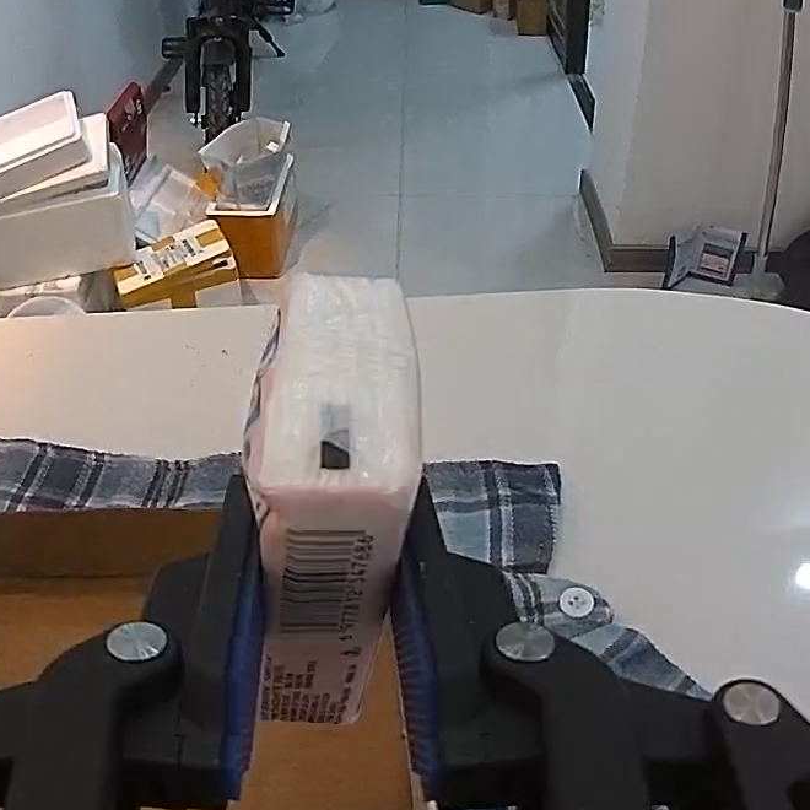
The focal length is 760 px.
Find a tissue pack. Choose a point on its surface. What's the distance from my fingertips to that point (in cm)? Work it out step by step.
Where the fingertips would meet: at (322, 512), depth ≈ 12.9 cm
Tissue pack: at (339, 416), depth ≈ 9.4 cm
Forward = object depth - fingertip depth = 9.4 - 12.9 = -3.5 cm
Right of the fingertips ≈ 0.2 cm
Down from the fingertips ≈ -2.2 cm
Total distance = sqrt(forward^2 + right^2 + down^2) = sqrt((-3.5)^2 + 0.2^2 + (-2.2)^2) = 4.1 cm
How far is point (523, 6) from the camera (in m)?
2.526
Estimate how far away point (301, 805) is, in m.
0.188
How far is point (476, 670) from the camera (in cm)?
7.2
